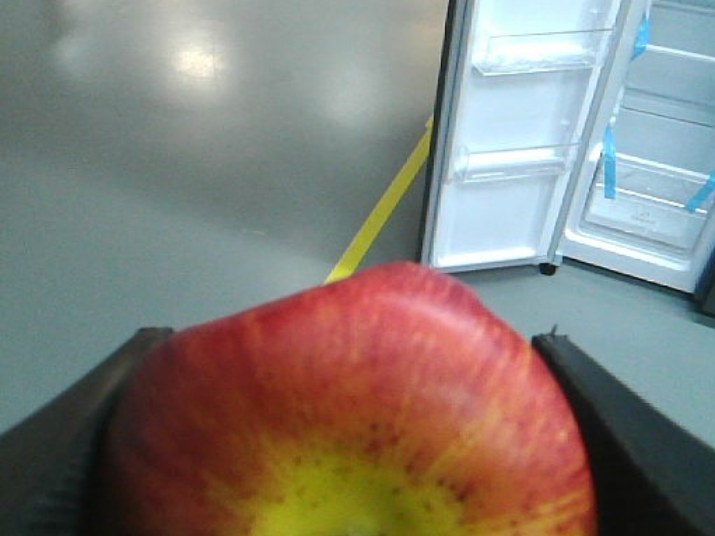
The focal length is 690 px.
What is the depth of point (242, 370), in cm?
8.4
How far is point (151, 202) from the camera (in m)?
2.06
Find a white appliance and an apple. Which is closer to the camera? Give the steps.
White appliance: pixel (624, 52), depth: about 150.5 cm
Apple: pixel (363, 420), depth: about 8.2 cm
Compare the depths: 8.2 < 150.5
Closer to the camera: apple
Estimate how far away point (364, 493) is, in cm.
8.3
